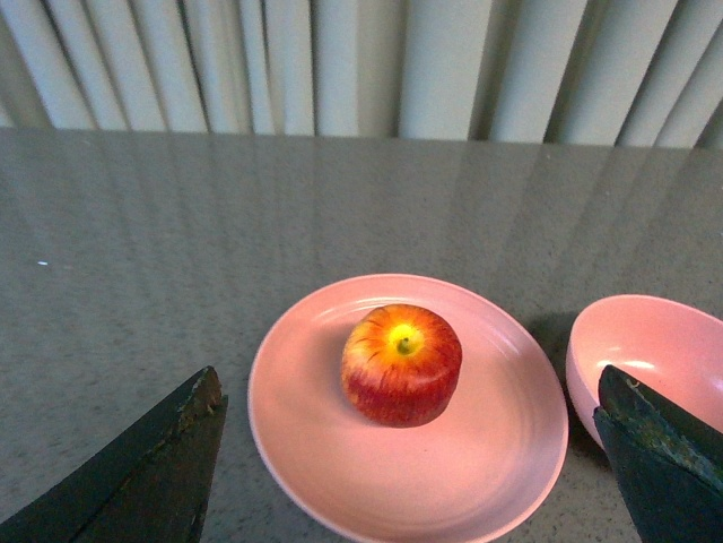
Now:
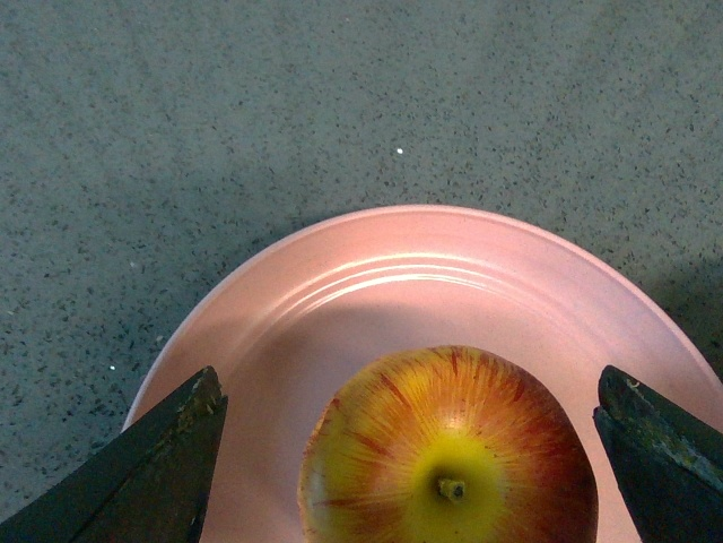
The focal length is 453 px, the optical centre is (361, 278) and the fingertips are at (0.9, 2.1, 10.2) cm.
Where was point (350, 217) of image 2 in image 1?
[362, 277]
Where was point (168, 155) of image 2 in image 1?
[265, 256]
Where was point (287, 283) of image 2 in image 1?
[330, 306]
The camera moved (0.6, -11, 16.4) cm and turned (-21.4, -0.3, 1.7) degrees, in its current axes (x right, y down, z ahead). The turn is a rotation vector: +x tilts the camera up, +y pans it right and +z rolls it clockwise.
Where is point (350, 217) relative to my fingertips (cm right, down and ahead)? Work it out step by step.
In image 1: (362, 277)
Lens distortion: small
Without the rotation = (362, 277) rotated by (21.4, 0.3, -1.7) degrees = (362, 99)
Shift in y = 99 - 217 = -118 px
Pixels from centre = 99 - 278 = -179 px
Depth = (focal length × move down - pixels from centre × move ahead) / shift = (453 × (-11) - (-179) × 16.4) / (-118) = (-4983 - (-2935.6)) / (-118) = -2047.4 / (-118) = 17.4 cm
Right of the camera = (x - centre x) × depth / focal length = (350 - 361) × 17.4 / 453 = -0.4 cm
Down from the camera = (y - centre y) × depth / focal length = (217 - 278) × 17.4 / 453 = -2.3 cm
Offset = (right, down, depth) - fingertips = (-0.4, -2.3, 17.4) - (0.9, 2.1, 10.2) = (-1.3, -4.4, 7.2) cm
Between the fingers? no
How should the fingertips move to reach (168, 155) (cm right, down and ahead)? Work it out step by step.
In image 1: (265, 256)
Lens distortion: small
Without the rotation = (265, 256) rotated by (21.4, 0.3, -1.7) degrees = (255, 78)
Shift in x = 255 - 168 = 87 px
Pixels from centre = 255 - 361 = -106 px
Depth = (focal length × move right - pixels from centre × move ahead) / shift = (453 × 0.6 - (-106) × 16.4) / 87 = (271.8 - (-1738.4)) / 87 = 2010.2 / 87 = 23.1 cm
Right of the camera = (x - centre x) × depth / focal length = (168 - 361) × 23.1 / 453 = -9.8 cm
Down from the camera = (y - centre y) × depth / focal length = (155 - 278) × 23.1 / 453 = -6.3 cm
Offset = (right, down, depth) - fingertips = (-9.8, -6.3, 23.1) - (0.9, 2.1, 10.2) = (-10.7, -8.4, 12.9) cm
Between the fingers? no
